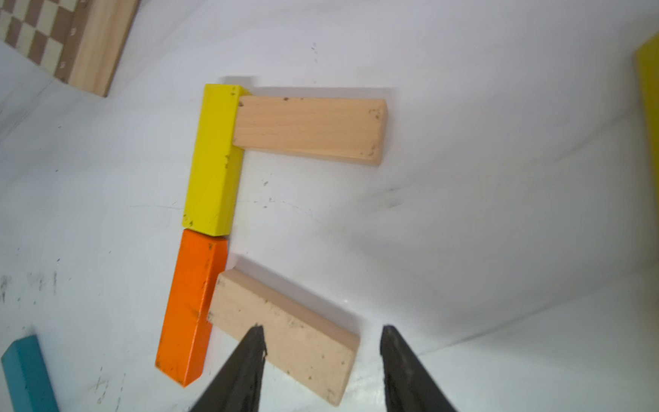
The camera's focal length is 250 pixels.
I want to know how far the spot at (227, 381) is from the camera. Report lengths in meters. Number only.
0.071

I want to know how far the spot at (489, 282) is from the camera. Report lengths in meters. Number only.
0.117

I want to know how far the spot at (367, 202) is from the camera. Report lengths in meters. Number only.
0.136

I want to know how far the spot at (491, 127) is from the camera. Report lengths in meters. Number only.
0.119

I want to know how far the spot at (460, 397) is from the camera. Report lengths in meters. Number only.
0.119

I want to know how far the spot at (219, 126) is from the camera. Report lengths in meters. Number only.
0.150

